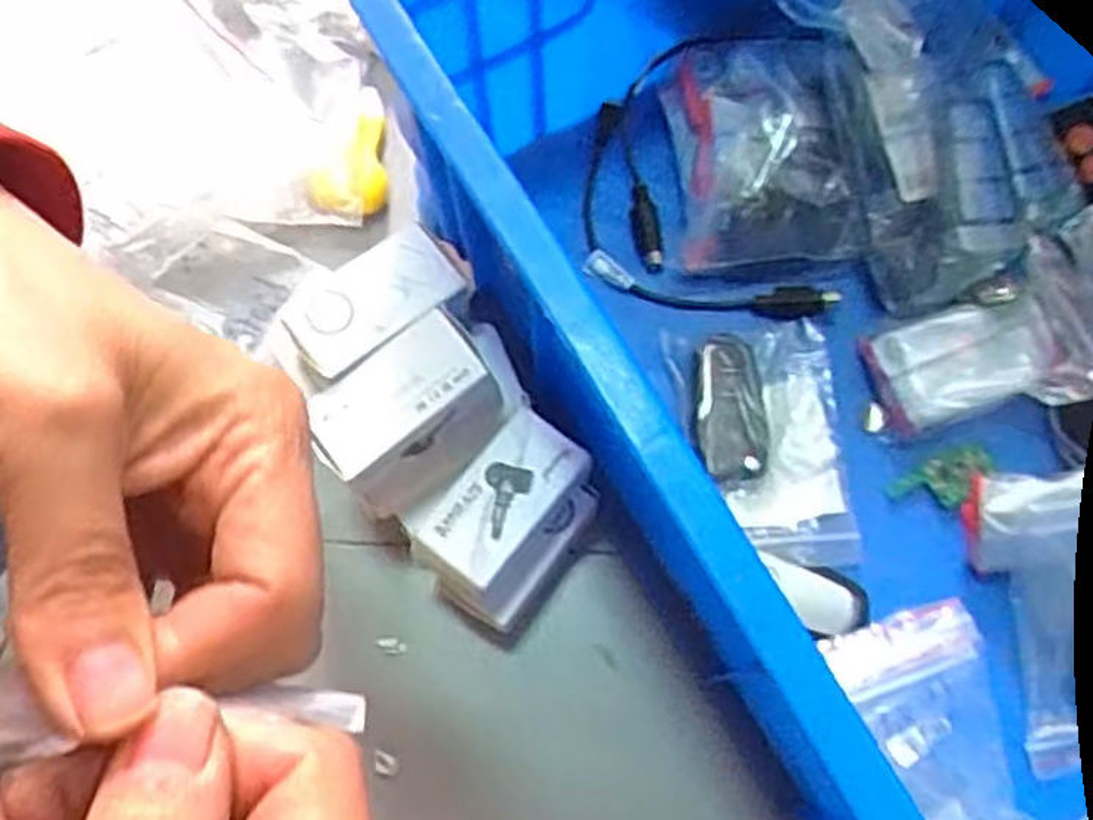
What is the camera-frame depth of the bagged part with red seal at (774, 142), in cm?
45.5
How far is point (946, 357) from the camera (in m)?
0.422
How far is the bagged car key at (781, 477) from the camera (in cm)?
42.7
